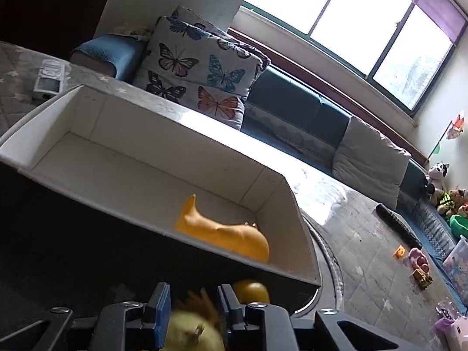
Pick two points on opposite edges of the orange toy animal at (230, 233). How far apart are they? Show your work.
Actual span ~ 9.0 cm
Edge pixels: (181, 210), (269, 252)
Apparent span = sqrt((269 - 181)**2 + (252 - 210)**2) = 98 px
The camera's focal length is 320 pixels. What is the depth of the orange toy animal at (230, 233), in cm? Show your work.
Depth = focal length * actual span / apparent span = 320 * 9.0 / 98 = 29.4 cm
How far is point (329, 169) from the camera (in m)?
1.938
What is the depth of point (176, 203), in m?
0.361
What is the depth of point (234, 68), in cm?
154.2
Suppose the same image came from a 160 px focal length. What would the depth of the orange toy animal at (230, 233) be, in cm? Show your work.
Depth = focal length * actual span / apparent span = 160 * 9.0 / 98 = 14.7 cm
